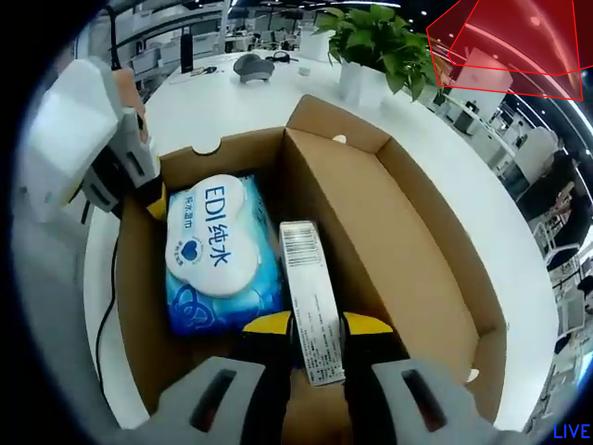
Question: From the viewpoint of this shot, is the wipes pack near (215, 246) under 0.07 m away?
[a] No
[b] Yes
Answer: a

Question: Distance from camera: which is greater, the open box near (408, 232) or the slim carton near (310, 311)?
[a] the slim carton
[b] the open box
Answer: b

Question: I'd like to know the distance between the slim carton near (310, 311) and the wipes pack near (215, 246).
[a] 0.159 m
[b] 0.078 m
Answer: b

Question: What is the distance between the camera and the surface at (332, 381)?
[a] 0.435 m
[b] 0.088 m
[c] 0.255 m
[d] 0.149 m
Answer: b

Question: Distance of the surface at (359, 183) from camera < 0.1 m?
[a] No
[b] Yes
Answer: a

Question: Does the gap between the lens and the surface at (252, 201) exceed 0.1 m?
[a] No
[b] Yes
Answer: b

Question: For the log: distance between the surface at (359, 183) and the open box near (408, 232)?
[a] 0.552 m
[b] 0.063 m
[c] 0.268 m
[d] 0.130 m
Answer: b

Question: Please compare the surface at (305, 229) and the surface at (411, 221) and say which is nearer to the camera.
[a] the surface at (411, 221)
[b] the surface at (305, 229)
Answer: b

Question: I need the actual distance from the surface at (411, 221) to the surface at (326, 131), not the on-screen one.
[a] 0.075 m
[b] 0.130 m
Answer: b

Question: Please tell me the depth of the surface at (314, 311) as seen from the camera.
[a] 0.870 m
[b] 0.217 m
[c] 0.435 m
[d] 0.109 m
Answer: d

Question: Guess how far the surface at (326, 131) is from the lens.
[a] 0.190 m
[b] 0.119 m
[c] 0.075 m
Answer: a

